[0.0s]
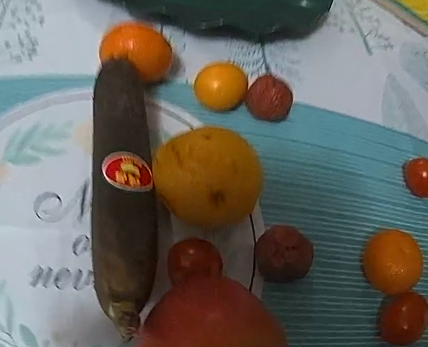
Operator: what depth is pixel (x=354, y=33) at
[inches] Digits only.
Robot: 13.6
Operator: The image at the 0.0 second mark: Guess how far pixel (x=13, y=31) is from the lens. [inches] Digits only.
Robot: 9.2
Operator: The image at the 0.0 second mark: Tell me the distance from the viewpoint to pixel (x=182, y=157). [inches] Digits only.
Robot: 6.8
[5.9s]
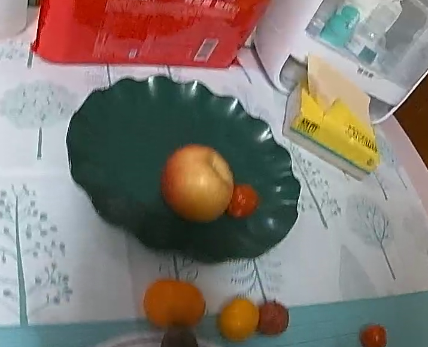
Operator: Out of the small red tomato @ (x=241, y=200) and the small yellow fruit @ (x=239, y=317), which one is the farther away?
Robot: small red tomato
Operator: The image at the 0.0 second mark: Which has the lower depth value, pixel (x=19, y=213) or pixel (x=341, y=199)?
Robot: pixel (x=19, y=213)
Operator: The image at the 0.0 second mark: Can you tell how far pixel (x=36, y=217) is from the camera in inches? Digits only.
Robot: 7.2
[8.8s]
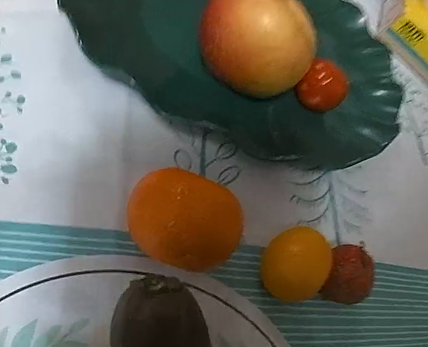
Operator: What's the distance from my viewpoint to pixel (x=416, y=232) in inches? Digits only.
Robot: 9.1
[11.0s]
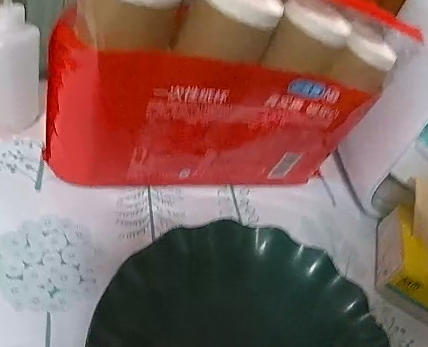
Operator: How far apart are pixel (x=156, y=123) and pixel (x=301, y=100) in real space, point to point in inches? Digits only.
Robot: 4.5
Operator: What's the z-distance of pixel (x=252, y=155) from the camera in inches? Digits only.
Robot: 13.2
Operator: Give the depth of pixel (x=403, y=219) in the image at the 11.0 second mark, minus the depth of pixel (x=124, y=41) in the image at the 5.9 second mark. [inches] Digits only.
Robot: -2.7
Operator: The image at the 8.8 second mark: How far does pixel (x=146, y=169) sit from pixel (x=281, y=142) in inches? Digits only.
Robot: 2.7
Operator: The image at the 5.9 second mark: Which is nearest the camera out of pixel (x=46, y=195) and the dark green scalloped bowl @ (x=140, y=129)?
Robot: pixel (x=46, y=195)
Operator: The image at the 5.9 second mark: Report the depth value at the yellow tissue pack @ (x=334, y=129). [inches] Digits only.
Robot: 18.5
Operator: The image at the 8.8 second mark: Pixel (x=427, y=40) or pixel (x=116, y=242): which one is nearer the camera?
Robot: pixel (x=116, y=242)
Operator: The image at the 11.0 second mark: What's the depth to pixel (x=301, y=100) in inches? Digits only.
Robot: 11.3
